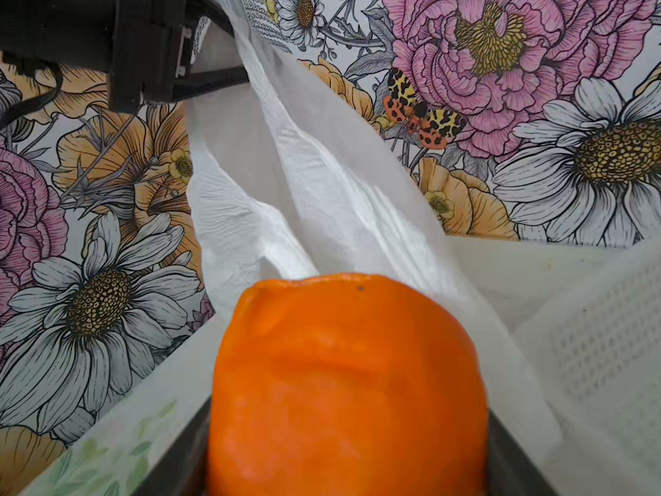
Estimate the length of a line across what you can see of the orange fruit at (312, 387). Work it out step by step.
True span: about 5.6 cm
Edges: (213, 387), (483, 387)
Apparent span = 483 - 213 = 270 px
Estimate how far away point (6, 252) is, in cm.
49.8
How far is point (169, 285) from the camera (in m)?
0.673
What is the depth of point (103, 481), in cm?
44.8
